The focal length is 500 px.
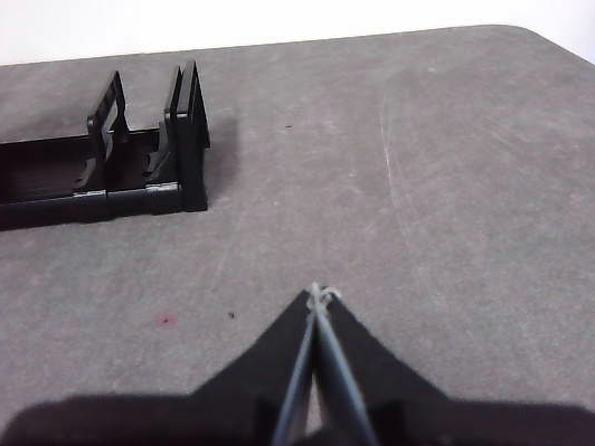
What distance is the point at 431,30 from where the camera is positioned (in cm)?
72.9

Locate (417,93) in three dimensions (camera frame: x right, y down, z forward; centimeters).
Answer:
(13.2, -14.3, 54.3)

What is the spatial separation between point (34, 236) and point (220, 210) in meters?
0.130

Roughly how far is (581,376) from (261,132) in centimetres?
34.1

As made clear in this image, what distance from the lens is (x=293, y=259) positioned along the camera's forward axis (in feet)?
1.083

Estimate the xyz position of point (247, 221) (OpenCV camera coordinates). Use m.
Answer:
(-0.036, -0.001, 0.368)

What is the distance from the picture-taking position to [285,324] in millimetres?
107

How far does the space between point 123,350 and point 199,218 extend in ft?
0.404

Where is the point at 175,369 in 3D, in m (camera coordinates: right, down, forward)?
(-0.062, 0.075, 0.265)

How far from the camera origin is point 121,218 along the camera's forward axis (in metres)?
0.382

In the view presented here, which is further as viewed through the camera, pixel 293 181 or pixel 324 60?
pixel 324 60

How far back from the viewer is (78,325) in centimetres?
29.4

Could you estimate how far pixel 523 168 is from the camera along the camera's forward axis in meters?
0.402

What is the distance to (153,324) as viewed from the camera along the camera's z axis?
0.291 m

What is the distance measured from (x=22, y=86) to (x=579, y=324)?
0.639m

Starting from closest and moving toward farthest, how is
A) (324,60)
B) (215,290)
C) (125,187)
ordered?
1. (215,290)
2. (125,187)
3. (324,60)

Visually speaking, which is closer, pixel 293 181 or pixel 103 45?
pixel 293 181

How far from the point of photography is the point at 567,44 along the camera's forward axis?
754 mm

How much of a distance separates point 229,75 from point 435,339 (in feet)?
1.499

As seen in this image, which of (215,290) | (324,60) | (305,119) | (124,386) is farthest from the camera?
(324,60)

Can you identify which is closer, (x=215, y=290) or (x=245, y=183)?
(x=215, y=290)

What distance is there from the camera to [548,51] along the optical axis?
2.073 ft

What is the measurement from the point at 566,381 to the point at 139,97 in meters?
0.506
